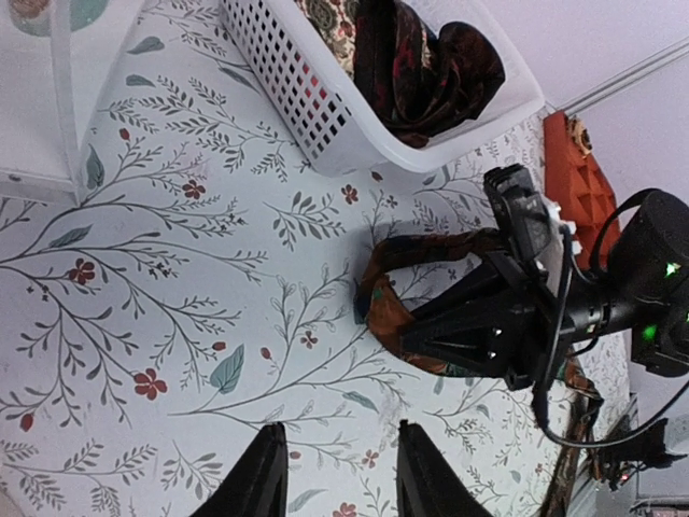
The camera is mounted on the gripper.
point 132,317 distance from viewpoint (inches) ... 7
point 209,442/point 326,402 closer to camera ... point 209,442
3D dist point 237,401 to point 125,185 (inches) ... 6
